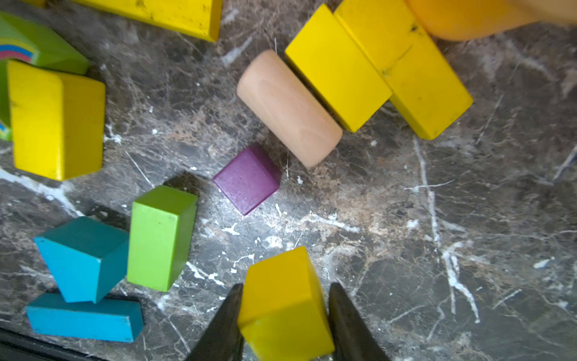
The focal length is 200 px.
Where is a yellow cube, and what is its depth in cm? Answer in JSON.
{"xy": [323, 51], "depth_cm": 11.3}
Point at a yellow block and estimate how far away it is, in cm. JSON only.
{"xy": [57, 102], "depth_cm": 11.1}
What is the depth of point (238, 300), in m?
0.08
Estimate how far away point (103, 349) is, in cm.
20.5
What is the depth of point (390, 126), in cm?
13.7
